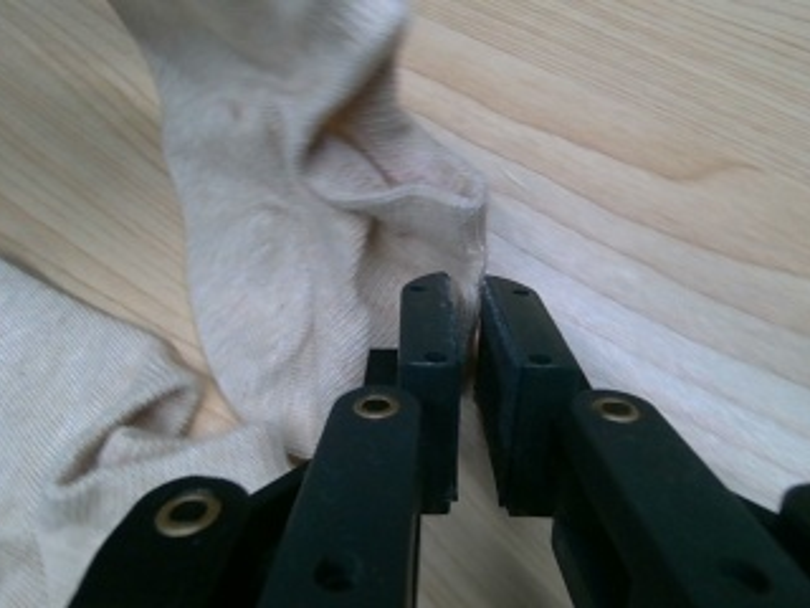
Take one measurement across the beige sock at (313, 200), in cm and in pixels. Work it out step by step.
Real size ~ 6.8 cm
Edges: (189, 233), (458, 162)
Size in the image = sqrt((458 - 189)**2 + (233 - 162)**2) = 278 px
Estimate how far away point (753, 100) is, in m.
0.131
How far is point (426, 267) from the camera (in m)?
0.109
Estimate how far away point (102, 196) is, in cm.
14.7
